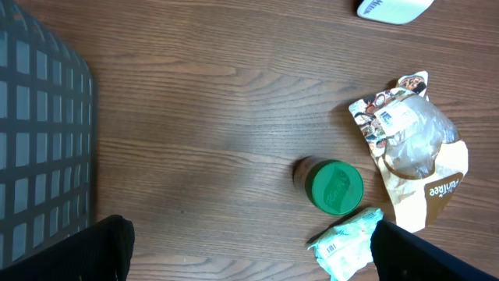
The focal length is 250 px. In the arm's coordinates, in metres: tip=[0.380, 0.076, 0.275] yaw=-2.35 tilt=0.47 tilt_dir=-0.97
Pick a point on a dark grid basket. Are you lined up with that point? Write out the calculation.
Dark grid basket: pixel (47, 81)
Going straight down, the gripper lands at: (231, 164)
Offset right in the picture ≈ -0.166 m
Offset up in the picture ≈ 0.084 m
Picture right, in the arm's axes = (cos(yaw), sin(yaw)) = (cos(-2.35), sin(-2.35)) = (-0.703, -0.711)
Picture up, in the arm's axes = (-sin(yaw), cos(yaw)) = (0.711, -0.703)
Move = offset right × picture right + offset up × picture up = -0.166 × (-0.703, -0.711) + 0.084 × (0.711, -0.703) = (0.176, 0.059) m
Goal = tip + move = (0.380, 0.076) + (0.176, 0.059) = (0.556, 0.135) m
Distance to move = √(0.176² + 0.059²) = 0.186 m
Lined up (within 0.02 m)? 0.186 ≥ 0.02, so no
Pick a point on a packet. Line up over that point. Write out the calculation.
Packet: pixel (418, 149)
Going straight down, the gripper lands at: (231, 164)
Offset right in the picture ≈ 0.264 m
Offset up in the picture ≈ 0.026 m
Picture right, in the arm's axes = (cos(yaw), sin(yaw)) = (cos(-2.35), sin(-2.35)) = (-0.703, -0.711)
Picture up, in the arm's axes = (-sin(yaw), cos(yaw)) = (0.711, -0.703)
Move = offset right × picture right + offset up × picture up = 0.264 × (-0.703, -0.711) + 0.026 × (0.711, -0.703) = (-0.167, -0.206) m
Goal = tip + move = (0.380, 0.076) + (-0.167, -0.206) = (0.213, -0.130) m
Distance to move = √((-0.167)² + (-0.206)²) = 0.265 m
Lined up to begin with (within 0.02 m)? 0.265 ≥ 0.02, so no
